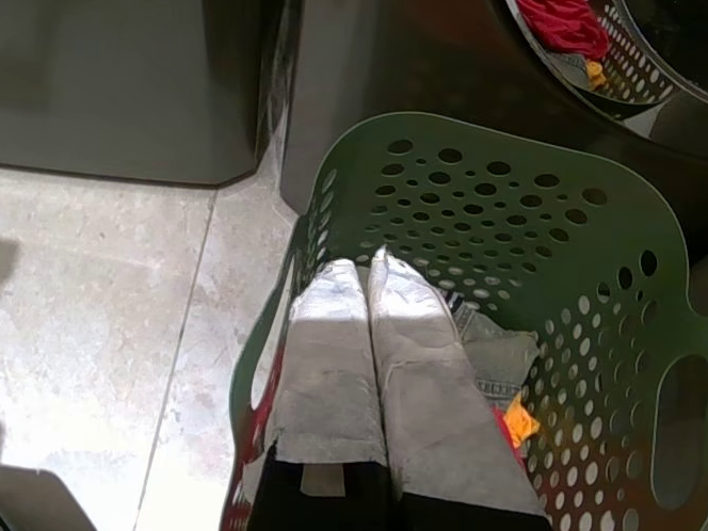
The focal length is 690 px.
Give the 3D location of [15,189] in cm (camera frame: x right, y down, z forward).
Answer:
(-38.5, -8.7, 75.9)

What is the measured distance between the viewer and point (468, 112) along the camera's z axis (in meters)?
0.555

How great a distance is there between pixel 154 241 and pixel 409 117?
1.226 ft

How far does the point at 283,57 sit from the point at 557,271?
12.25 inches

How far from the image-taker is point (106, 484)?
2.141ft

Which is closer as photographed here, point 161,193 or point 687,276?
point 687,276

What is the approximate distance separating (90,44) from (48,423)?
1.208ft

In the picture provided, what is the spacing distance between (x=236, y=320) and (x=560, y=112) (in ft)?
1.283

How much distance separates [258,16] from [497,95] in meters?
0.203

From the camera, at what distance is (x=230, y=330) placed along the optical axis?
735mm

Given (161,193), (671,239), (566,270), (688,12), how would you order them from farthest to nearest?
(161,193), (566,270), (671,239), (688,12)

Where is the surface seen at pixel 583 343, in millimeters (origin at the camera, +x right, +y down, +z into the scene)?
(195, 68, 601)

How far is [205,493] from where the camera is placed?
0.665m

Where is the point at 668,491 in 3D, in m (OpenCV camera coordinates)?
(0.201, 0.146, 0.448)

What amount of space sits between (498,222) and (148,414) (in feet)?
1.287

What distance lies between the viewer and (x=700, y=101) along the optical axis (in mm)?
495

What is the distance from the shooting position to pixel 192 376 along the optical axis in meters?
0.708

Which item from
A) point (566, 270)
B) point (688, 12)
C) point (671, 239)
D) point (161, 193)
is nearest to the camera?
point (688, 12)

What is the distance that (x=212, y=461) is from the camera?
678 millimetres

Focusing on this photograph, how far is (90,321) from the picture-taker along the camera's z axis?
71.4cm

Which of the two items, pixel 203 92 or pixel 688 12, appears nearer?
pixel 688 12

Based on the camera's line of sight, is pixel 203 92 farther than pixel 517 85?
Yes

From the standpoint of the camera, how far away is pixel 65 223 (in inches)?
29.64
